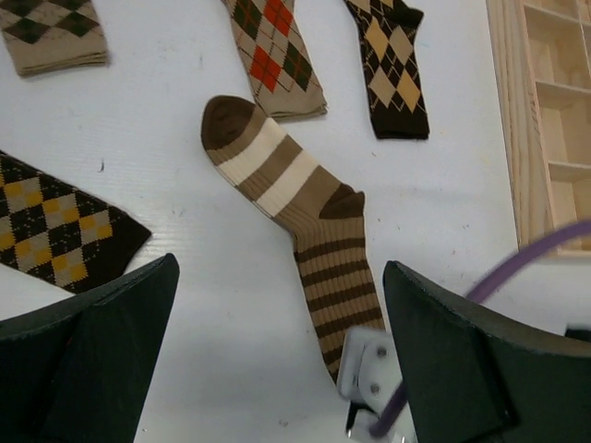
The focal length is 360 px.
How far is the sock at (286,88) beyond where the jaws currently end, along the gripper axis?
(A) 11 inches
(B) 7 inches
A
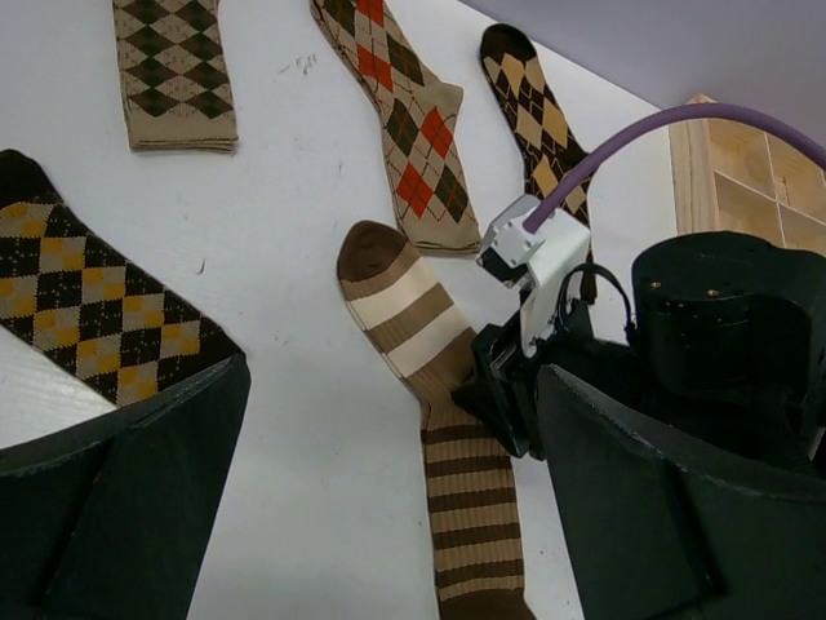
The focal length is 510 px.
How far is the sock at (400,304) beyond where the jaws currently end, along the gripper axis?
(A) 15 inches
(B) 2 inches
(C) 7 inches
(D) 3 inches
C
